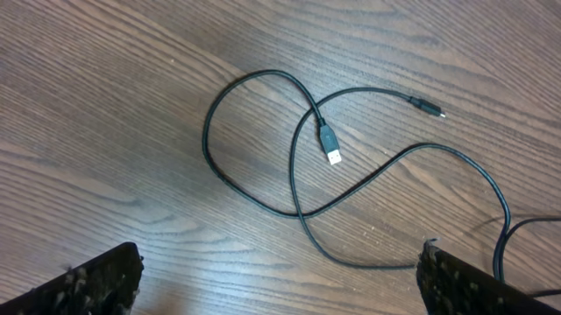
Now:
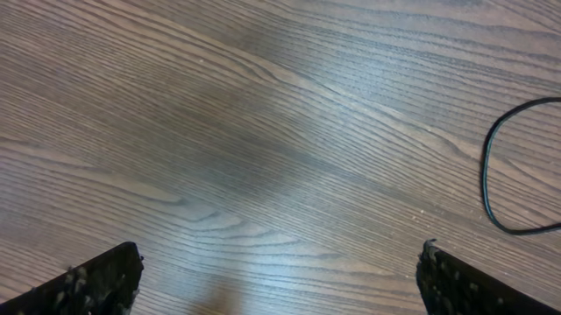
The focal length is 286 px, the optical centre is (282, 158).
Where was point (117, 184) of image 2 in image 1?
[66, 178]
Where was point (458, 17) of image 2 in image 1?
[418, 52]
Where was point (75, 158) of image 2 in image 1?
[18, 147]
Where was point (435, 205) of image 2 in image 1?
[385, 222]
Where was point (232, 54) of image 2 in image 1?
[205, 58]
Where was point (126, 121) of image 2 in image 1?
[83, 112]
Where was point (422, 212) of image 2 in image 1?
[372, 228]
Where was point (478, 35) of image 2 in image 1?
[434, 71]
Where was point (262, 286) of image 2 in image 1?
[213, 293]
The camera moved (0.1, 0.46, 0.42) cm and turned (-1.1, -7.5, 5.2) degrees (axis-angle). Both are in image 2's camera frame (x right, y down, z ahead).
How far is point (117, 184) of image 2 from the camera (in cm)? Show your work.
In image 1: (66, 178)
Lens distortion: small
With the camera's turn undone = (66, 178) rotated by (1.1, 7.5, -5.2) degrees = (122, 187)
Disparity in x = 122 - 117 = 5 px, too small to triangulate
Estimated depth ≈ 29.5 cm
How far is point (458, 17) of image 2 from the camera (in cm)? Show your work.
In image 1: (418, 52)
Lens distortion: small
With the camera's turn undone = (418, 52) rotated by (1.1, 7.5, -5.2) degrees = (457, 23)
Disparity in y = 23 - 17 = 6 px, too small to triangulate
Estimated depth ≈ 25.9 cm
